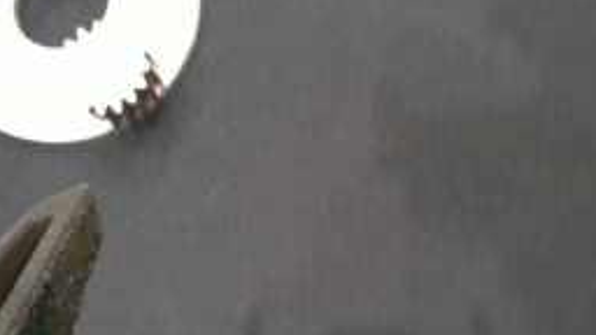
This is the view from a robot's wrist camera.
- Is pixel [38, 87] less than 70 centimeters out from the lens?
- Yes.
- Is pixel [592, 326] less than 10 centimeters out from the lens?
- No.
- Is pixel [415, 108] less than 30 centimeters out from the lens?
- No.
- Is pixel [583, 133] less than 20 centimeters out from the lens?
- No.
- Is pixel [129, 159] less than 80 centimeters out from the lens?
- Yes.
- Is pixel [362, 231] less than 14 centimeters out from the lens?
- No.
